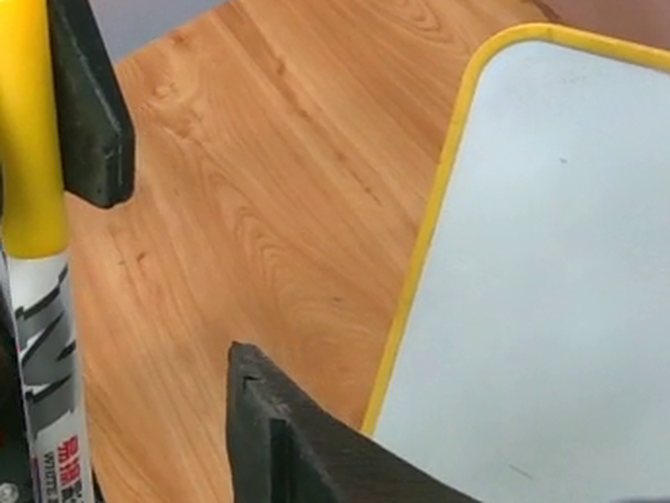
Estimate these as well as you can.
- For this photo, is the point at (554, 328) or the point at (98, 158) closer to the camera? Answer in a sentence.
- The point at (98, 158) is the nearer one.
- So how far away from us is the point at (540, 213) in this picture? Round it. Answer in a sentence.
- I'd estimate 33 centimetres.
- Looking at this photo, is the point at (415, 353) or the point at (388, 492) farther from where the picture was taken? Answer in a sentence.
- The point at (415, 353) is farther.
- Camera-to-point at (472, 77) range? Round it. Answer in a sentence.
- Its depth is about 33 centimetres.
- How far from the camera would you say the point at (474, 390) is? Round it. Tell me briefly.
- 37 centimetres or so.
